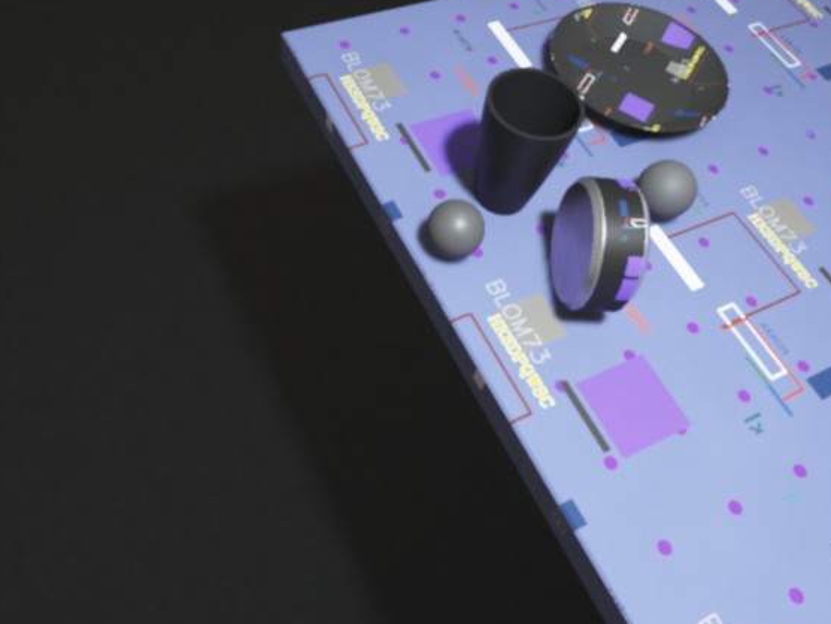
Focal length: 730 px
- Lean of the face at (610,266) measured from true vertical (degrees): 37°
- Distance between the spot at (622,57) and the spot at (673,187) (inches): 7 inches
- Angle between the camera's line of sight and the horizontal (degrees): 58°
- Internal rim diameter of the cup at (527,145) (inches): 2 inches
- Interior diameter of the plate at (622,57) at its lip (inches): 6 inches
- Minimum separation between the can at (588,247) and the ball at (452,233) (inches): 2 inches
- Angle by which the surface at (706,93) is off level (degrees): 33°
